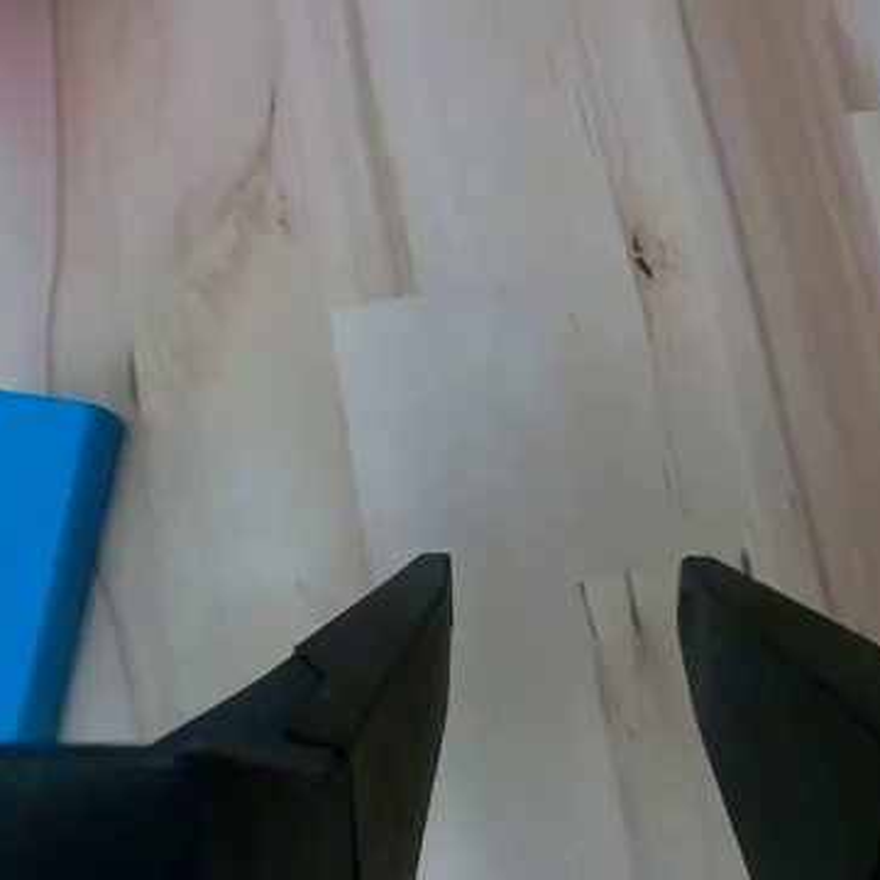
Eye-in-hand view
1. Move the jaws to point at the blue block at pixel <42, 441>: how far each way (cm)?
10.0 centimeters to the left / 0.3 centimeters up
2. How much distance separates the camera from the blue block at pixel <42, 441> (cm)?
15.6 centimeters
